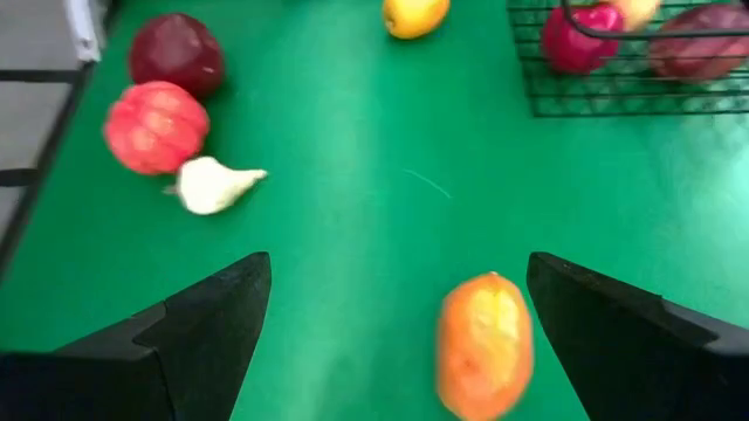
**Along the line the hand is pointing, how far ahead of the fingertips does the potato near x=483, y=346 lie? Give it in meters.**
0.085

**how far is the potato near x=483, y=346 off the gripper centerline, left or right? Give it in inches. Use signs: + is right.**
+2.1

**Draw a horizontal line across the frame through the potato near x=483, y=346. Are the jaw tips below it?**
no

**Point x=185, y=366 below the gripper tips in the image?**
yes

